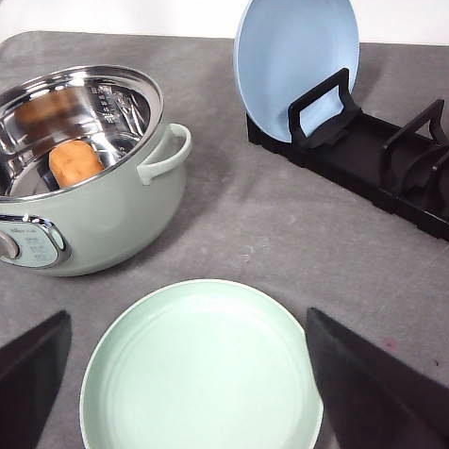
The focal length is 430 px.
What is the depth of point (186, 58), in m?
0.796
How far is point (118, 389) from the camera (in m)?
0.378
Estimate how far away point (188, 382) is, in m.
0.372
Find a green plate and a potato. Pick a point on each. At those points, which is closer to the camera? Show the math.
Green plate: at (202, 369), depth ≈ 37.8 cm
Potato: at (74, 163), depth ≈ 46.6 cm
Compare the depths: 37.8 < 46.6
Answer: green plate
